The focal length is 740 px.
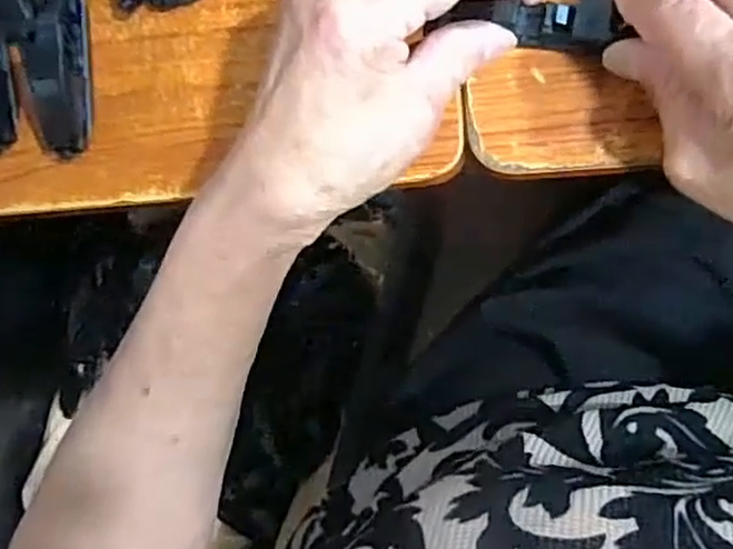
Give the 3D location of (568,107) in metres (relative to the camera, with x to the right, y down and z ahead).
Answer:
(0.087, -0.071, 0.298)

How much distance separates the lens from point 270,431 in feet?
2.758

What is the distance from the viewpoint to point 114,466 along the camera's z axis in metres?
0.302

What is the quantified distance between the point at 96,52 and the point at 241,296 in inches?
5.43

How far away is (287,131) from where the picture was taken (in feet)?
0.867

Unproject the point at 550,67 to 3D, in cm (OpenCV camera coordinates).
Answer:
(7.9, -8.8, 29.9)

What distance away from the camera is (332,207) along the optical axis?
27.6 cm

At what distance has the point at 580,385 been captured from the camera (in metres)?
0.375

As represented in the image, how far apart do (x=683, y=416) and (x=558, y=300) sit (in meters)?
0.088

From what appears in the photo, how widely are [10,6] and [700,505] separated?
34.6 cm

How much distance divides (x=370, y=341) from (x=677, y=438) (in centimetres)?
41.8

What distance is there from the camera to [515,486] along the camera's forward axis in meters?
0.268

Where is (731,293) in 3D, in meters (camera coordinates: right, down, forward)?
(0.200, 0.010, 0.384)

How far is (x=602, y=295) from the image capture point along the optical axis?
0.389 m

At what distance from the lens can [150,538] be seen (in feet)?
1.016

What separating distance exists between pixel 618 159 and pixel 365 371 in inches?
18.67

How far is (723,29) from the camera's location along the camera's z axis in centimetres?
21.6
